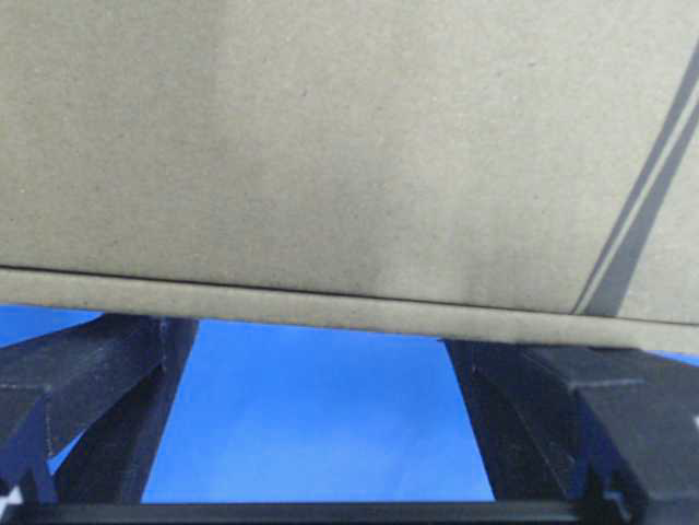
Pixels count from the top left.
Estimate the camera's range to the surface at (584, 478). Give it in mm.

That's 91 mm.

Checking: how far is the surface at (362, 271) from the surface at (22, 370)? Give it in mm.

~52 mm

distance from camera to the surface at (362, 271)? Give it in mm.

100 mm or so.

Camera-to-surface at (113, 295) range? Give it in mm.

Looks like 99 mm.

